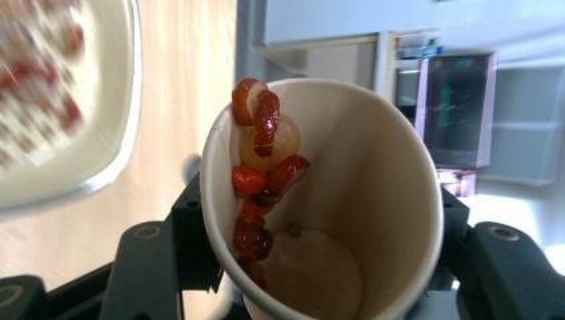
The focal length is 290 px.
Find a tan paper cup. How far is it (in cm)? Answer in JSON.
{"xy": [349, 271], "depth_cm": 13.0}
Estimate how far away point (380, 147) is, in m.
0.098
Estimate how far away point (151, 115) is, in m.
0.333
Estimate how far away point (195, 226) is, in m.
0.075
